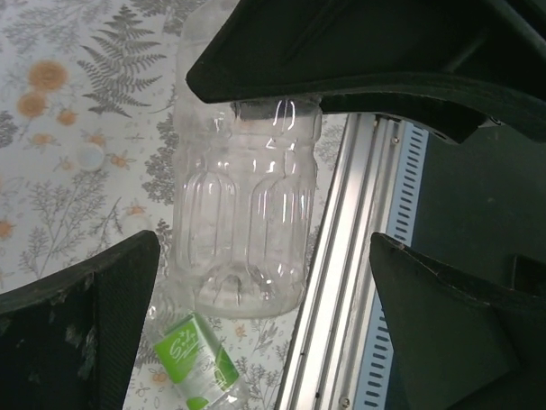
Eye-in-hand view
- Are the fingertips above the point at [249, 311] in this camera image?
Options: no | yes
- yes
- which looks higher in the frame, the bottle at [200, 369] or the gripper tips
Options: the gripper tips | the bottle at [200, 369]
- the gripper tips
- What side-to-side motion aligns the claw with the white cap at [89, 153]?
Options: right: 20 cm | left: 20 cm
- left: 20 cm
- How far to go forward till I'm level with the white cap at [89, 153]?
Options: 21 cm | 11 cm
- 21 cm
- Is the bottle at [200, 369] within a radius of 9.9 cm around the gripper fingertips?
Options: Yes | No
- No
